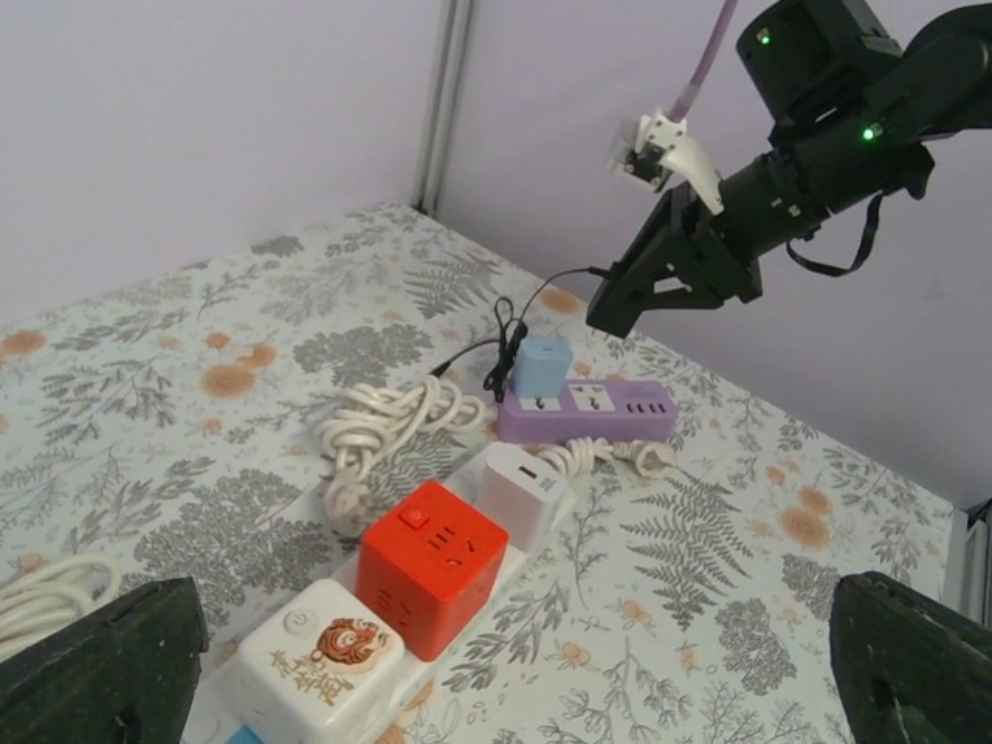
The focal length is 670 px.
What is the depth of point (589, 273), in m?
0.805
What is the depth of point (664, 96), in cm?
68.3
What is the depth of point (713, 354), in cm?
76.6
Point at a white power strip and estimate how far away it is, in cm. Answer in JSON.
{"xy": [210, 706], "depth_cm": 32.1}
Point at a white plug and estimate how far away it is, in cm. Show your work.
Location: (521, 495)
Endpoints: (482, 482), (554, 514)
Apparent span = sqrt((554 - 482)^2 + (514 - 482)^2) = 79 px
Real span: about 4.9 cm
Depth = focal length * real span / apparent span = 670 * 4.9 / 79 = 41.6 cm
